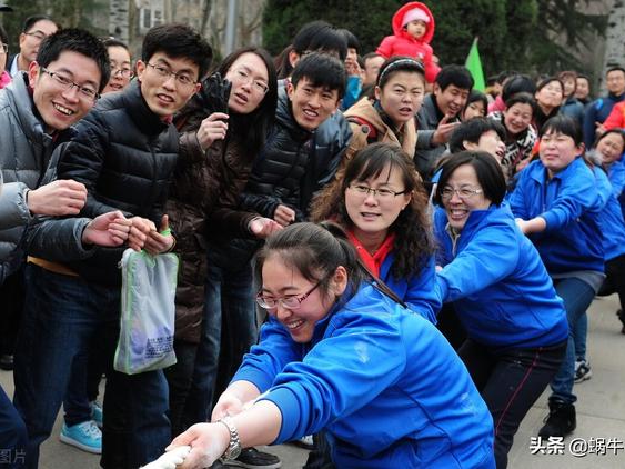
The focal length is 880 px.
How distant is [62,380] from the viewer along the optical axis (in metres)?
3.29

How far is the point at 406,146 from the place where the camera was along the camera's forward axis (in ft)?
16.7

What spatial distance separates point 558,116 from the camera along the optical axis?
214 inches

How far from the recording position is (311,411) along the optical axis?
2090 mm

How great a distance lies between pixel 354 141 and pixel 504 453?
186 centimetres

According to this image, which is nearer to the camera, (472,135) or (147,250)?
(147,250)

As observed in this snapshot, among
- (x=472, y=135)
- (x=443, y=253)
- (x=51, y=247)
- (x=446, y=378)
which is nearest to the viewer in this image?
(x=446, y=378)

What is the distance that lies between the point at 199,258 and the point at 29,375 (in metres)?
0.88

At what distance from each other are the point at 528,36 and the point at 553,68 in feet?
25.2

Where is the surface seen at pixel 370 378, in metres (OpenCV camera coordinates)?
(0.15, 0.36, 2.22)

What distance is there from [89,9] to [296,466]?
17.3 metres

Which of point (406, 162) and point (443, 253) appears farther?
point (443, 253)

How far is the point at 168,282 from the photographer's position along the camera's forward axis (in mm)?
3361

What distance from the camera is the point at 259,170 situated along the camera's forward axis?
4.16 meters

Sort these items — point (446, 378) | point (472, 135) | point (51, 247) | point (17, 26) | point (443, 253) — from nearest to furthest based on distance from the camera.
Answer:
point (446, 378) < point (51, 247) < point (443, 253) < point (472, 135) < point (17, 26)

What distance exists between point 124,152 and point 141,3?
26933 mm

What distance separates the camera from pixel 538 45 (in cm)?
2262

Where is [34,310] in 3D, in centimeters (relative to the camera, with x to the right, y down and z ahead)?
(-104, 29, 331)

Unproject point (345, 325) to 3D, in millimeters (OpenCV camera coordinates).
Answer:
(88, 239, 2320)

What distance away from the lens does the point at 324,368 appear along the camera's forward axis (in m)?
2.16

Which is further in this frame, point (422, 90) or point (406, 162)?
point (422, 90)

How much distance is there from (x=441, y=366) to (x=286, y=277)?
1.70 feet

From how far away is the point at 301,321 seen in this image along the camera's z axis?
2.40 meters
